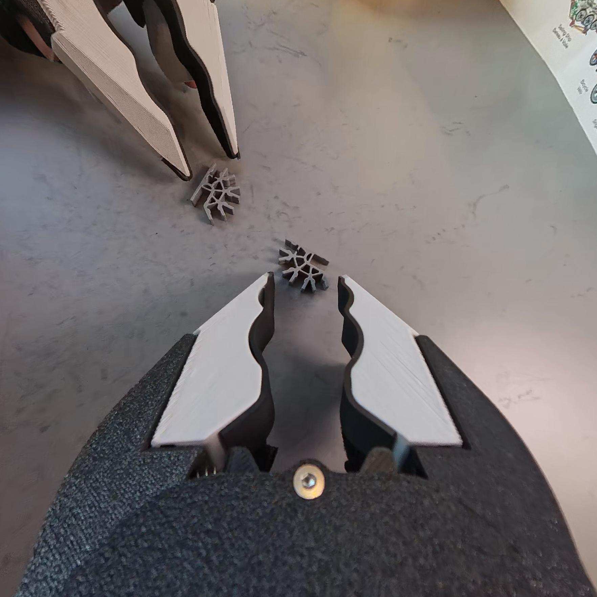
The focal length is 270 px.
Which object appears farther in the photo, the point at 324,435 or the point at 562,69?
the point at 562,69

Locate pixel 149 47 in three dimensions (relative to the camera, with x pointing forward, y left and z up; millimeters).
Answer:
(189, 98, 164)

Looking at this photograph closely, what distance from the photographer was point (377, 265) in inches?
6.56

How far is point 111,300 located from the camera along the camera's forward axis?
0.475 ft

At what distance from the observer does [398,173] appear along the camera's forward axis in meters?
0.186

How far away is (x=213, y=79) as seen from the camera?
0.476ft

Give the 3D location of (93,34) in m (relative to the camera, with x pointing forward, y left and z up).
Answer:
(0.116, 0.081, 0.105)

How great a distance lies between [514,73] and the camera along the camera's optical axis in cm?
22.5

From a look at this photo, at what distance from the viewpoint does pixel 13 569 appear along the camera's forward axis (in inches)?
4.42

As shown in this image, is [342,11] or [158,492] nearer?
[158,492]

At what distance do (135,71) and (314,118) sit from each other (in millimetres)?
108

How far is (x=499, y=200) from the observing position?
190 millimetres

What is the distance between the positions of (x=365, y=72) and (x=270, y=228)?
5.85 inches

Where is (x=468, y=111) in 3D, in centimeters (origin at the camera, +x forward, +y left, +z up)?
(20.8, -13.1, 14.2)

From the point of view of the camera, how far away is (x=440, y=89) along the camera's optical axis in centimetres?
21.1

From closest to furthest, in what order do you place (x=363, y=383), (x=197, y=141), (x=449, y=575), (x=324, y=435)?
(x=449, y=575)
(x=363, y=383)
(x=324, y=435)
(x=197, y=141)

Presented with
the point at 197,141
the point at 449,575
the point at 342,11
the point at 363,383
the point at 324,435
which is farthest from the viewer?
the point at 342,11

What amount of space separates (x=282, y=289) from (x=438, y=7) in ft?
0.930

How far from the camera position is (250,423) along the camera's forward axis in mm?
68

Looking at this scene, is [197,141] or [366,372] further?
[197,141]

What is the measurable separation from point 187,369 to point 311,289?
0.295 feet

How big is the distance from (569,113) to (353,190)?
0.678 feet

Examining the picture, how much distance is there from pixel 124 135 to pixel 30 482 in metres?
0.185
